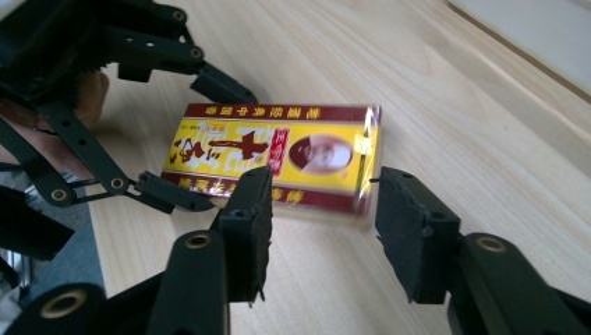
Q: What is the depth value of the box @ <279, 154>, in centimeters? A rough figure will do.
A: Roughly 16 centimeters.
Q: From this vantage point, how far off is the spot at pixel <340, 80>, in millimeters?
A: Roughly 198 millimeters.
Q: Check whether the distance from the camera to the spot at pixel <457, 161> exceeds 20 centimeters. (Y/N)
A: N.
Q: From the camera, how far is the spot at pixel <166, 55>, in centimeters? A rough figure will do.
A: Roughly 16 centimeters.
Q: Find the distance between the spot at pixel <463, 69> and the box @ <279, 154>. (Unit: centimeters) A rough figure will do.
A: Roughly 12 centimeters.
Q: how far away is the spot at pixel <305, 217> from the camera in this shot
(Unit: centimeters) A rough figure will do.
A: Roughly 17 centimeters.
